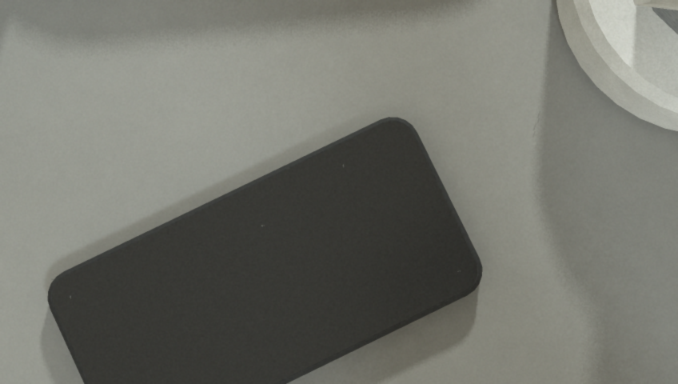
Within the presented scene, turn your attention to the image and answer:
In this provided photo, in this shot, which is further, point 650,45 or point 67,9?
point 67,9

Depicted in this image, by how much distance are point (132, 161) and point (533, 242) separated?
15.0 centimetres

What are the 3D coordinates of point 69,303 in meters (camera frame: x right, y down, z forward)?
(-0.096, 0.040, 0.430)

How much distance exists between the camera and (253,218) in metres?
0.432

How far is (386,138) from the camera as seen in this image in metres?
0.435

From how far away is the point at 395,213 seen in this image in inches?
17.02

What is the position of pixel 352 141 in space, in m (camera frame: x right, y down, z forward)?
(0.005, -0.018, 0.435)

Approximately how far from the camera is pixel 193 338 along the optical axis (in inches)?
16.86

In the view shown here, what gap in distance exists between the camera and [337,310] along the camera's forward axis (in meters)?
0.429

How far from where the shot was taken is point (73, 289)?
1.411ft

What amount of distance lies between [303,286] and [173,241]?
4.9 centimetres

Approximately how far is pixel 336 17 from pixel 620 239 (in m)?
0.133

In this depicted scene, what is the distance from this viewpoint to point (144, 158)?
44.3cm

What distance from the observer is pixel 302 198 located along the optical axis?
1.421 ft

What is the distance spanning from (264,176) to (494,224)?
86 mm

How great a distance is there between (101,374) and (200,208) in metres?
0.068

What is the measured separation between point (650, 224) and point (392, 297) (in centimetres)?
9.9

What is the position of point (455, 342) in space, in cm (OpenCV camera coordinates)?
(4.2, 5.5, 43.6)

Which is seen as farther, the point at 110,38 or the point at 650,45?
the point at 110,38

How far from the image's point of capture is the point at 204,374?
0.427 metres
